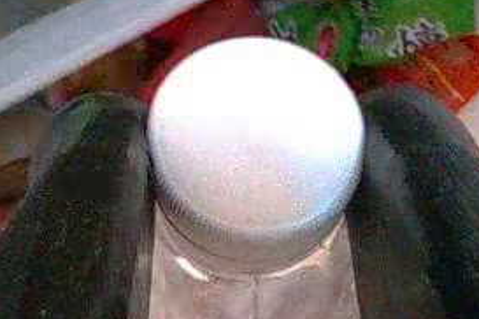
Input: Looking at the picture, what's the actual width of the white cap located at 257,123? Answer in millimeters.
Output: 28 millimeters
